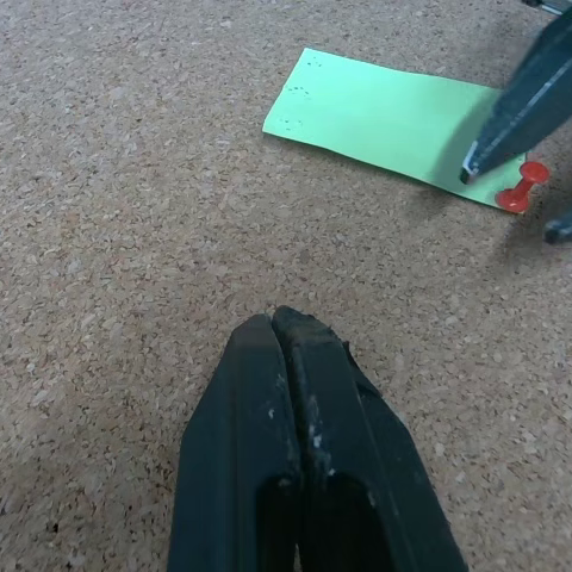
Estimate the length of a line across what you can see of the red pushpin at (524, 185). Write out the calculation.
Physical size ≈ 1.4 cm
Edges: (505, 209), (543, 164)
Apparent size = √((543 − 505)² + (209 − 164)²) = 59 px
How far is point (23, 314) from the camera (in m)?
0.108
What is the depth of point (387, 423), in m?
0.069
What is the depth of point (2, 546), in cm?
8.4
